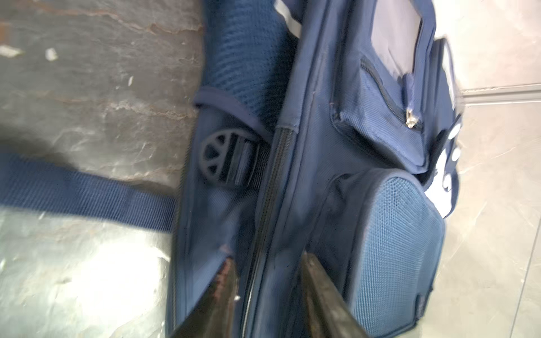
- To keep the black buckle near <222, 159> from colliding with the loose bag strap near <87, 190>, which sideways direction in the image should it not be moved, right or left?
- left
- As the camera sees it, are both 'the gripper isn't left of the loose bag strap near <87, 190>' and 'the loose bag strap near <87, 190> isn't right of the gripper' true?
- yes
